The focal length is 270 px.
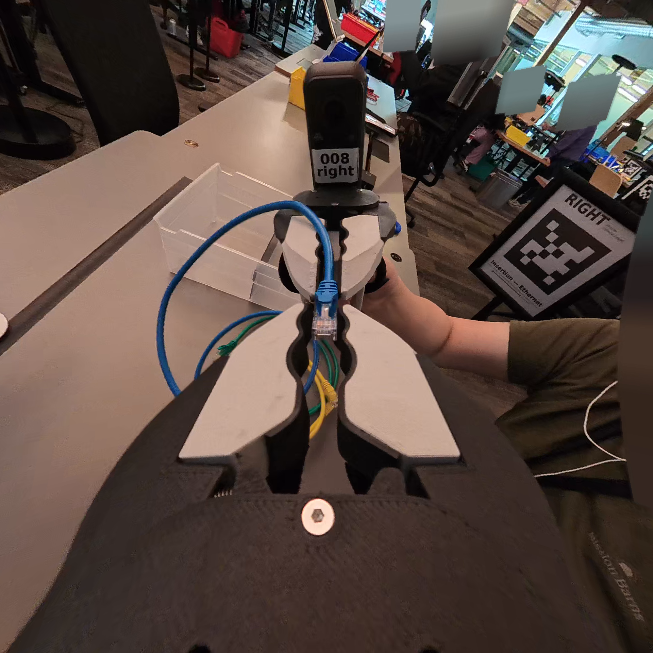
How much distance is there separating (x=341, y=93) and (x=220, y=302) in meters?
0.338

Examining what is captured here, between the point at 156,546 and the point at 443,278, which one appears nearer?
the point at 156,546

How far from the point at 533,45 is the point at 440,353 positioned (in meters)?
7.201

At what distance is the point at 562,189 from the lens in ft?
2.040

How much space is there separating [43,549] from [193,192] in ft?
1.501

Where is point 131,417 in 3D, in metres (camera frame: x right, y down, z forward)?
(-0.222, 0.103, 0.311)

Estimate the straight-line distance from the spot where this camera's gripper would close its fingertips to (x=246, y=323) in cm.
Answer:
32.4

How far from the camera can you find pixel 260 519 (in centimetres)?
5.0

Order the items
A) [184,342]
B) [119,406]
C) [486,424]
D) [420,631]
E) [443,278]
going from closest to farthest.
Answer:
[420,631] → [486,424] → [119,406] → [184,342] → [443,278]

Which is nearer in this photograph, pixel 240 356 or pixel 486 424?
pixel 486 424

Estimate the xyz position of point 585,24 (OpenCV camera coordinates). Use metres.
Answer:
(4.167, -4.868, 4.413)

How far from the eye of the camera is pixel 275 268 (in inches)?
15.56

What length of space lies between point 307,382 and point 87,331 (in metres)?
0.287

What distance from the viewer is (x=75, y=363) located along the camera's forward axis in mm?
321

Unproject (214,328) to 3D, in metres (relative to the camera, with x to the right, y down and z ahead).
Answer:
(-0.170, 0.003, 0.415)

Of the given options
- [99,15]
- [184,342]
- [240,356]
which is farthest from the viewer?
[99,15]

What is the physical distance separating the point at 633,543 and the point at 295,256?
1.472 feet

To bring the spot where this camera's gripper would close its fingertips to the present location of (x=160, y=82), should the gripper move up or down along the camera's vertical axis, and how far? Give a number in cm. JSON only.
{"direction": "up", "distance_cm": 77.1}

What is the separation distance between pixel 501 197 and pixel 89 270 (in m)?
4.707

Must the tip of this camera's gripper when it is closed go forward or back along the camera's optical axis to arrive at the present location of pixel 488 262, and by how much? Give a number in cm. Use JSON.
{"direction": "forward", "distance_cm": 65.3}

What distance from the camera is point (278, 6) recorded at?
4.738 m

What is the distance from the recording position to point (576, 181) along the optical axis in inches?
23.50

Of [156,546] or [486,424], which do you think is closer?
[156,546]

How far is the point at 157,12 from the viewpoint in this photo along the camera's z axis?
3427 mm

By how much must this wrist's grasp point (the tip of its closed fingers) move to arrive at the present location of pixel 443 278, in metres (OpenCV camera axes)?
(0.956, -0.383, 2.089)

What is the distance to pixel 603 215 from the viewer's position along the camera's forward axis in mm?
585

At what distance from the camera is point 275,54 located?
443.8cm
